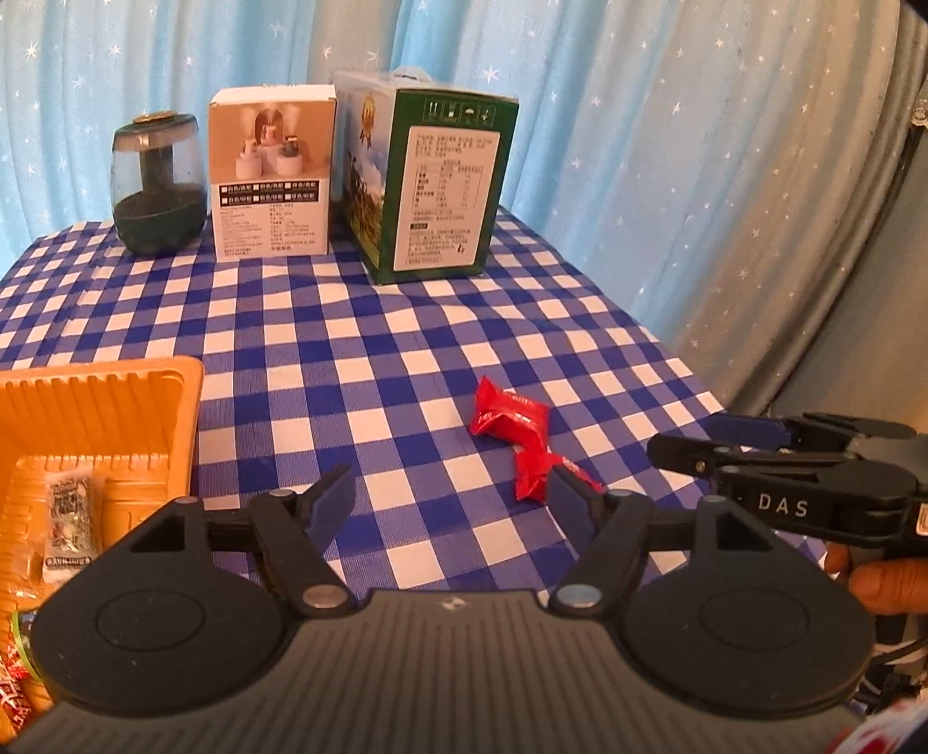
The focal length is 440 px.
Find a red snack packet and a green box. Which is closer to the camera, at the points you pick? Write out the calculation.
Red snack packet: at (510, 417), depth ≈ 30.1 cm
Green box: at (423, 148), depth ≈ 35.3 cm
Compare the depths: 30.1 < 35.3
Closer: red snack packet
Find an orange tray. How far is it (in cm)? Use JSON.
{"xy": [127, 417], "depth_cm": 22.4}
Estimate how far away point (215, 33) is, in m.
0.454
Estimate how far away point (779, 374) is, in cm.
99.5
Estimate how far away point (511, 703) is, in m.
0.040
